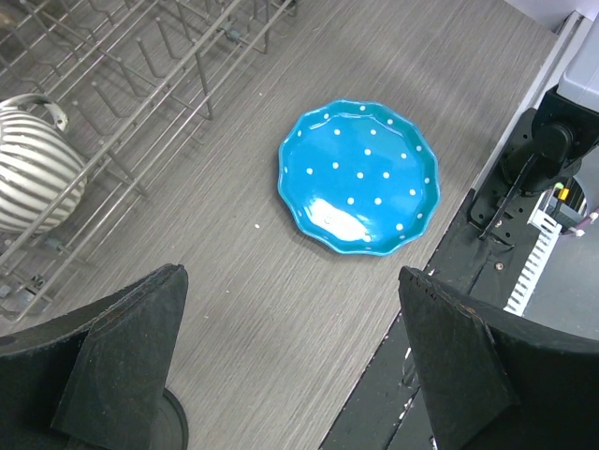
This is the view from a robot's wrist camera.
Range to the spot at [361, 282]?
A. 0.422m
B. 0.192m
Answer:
A
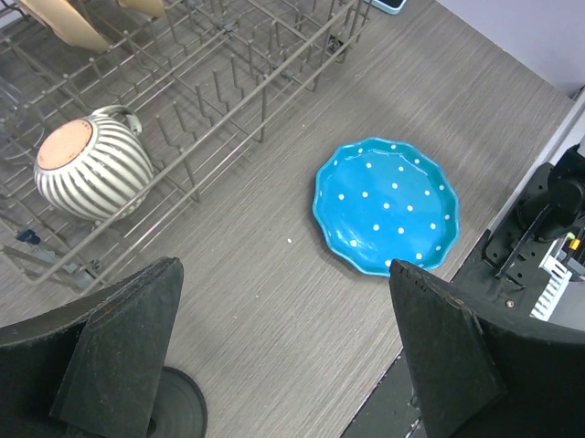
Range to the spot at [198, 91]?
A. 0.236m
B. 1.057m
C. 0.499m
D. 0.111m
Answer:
C
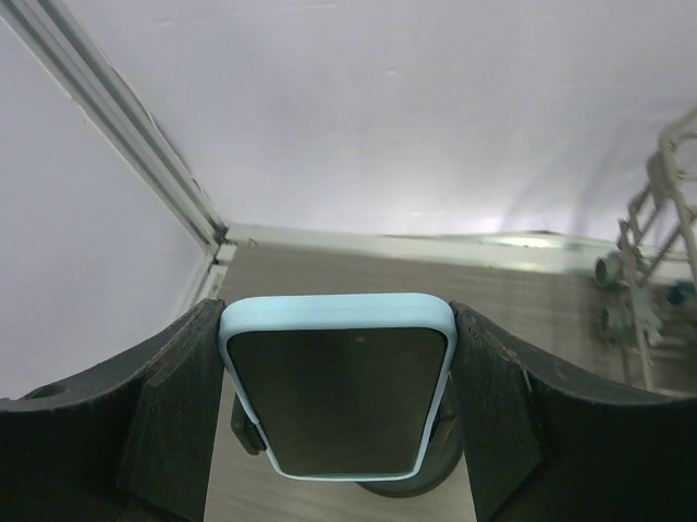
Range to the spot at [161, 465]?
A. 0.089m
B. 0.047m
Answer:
A
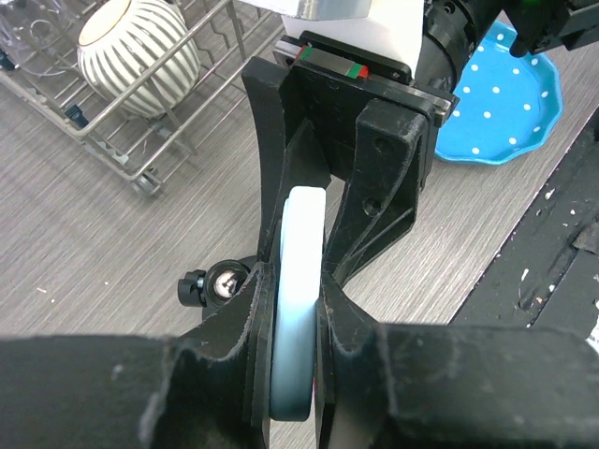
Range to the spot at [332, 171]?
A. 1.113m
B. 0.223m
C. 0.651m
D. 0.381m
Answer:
B
